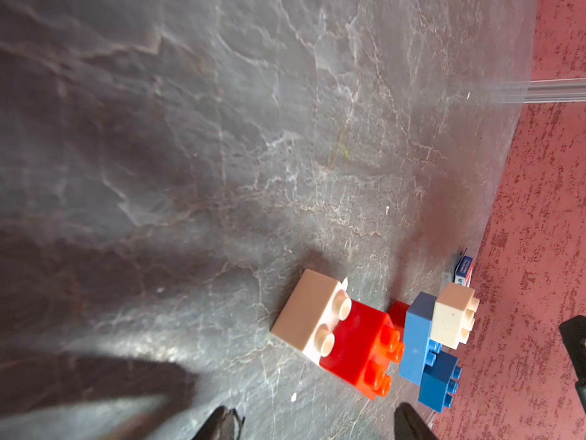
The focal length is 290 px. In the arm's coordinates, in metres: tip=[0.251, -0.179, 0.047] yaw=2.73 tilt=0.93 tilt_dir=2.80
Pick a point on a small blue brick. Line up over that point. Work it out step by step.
Small blue brick: at (440, 376)
Spot straight below the gripper: (240, 368)
Error right in the picture ~ 0.145 m
Error up in the picture ~ -0.089 m
Picture right, in the arm's axes = (cos(yaw), sin(yaw)) = (cos(2.73), sin(2.73)) = (-0.916, 0.400)
Picture up, in the arm's axes = (-sin(yaw), cos(yaw)) = (-0.400, -0.916)
Move = error right * picture right + error up * picture up = 0.145 * (-0.916, 0.400) + (-0.089) * (-0.400, -0.916) = (-0.097, 0.140) m
Target = tip + move = (0.251, -0.179) + (-0.097, 0.140) = (0.154, -0.039) m
Length of the move = sqrt((-0.097)**2 + 0.140**2) = 0.170 m
Lined up to begin with (within 0.02 m)? 0.170 >= 0.02, so no
